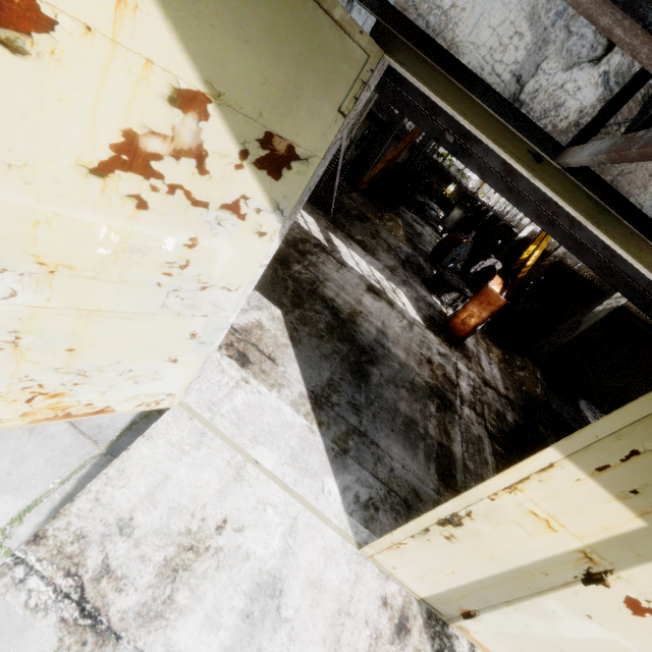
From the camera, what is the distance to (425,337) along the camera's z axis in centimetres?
992

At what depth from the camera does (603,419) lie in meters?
2.40

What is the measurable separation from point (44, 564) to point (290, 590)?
2.21 metres

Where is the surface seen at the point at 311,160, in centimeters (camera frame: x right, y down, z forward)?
(-10, -114, 224)

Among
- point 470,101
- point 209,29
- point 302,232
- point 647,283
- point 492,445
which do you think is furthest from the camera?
point 302,232

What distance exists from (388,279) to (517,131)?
32.8ft

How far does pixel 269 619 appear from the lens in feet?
10.4

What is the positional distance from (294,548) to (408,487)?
2231 millimetres

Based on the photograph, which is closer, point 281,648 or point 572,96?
point 572,96

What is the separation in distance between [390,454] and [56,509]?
4.33 metres

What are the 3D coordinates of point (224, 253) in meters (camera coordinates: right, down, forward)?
(-0.78, -0.56, 2.50)

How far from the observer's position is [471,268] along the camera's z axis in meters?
18.8

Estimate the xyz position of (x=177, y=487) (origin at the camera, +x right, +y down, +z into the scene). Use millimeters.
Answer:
(-1559, 1699, 3430)

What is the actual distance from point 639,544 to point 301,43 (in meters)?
4.41

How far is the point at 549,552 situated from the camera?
9.97ft

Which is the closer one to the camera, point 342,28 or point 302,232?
point 342,28

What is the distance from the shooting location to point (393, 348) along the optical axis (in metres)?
8.19

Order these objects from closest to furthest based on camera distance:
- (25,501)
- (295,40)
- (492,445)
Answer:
(295,40) < (25,501) < (492,445)

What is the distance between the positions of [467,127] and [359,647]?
191 inches

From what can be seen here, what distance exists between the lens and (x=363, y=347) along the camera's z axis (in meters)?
7.36

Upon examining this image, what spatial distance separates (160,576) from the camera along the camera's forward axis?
2.97 meters

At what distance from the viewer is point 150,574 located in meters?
2.95
